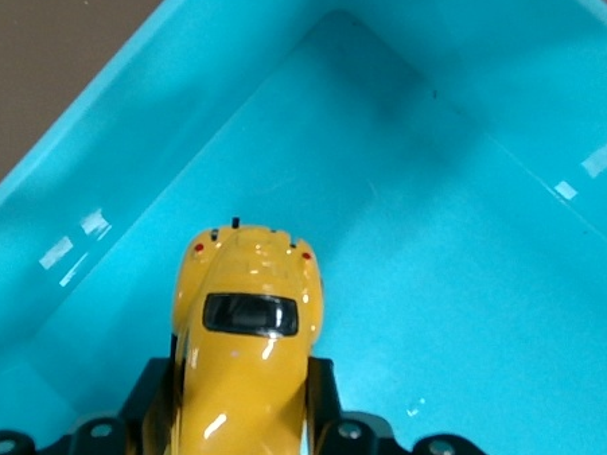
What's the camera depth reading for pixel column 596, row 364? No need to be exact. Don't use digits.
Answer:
two hundred twenty-seven millimetres
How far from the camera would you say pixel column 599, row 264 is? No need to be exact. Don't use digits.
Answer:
two hundred twenty-six millimetres
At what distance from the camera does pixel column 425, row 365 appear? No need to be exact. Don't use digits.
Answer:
two hundred twenty-nine millimetres
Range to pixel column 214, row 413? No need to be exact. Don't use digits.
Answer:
one hundred forty-three millimetres
